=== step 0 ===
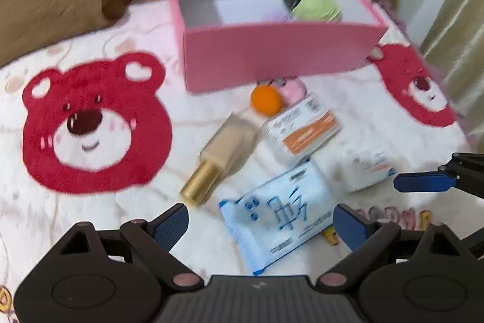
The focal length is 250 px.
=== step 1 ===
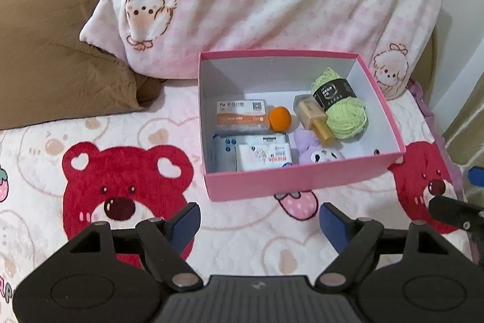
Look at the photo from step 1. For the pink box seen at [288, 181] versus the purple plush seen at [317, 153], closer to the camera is the pink box.
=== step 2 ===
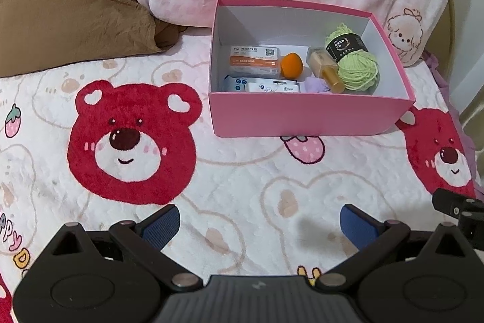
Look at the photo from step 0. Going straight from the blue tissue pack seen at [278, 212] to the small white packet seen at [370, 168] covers 5.1 inches.
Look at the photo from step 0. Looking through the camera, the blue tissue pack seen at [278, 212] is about 10.0 inches away.
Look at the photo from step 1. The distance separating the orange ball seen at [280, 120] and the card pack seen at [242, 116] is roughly 2.5 inches.
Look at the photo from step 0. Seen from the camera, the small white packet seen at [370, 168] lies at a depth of 11.4 inches.
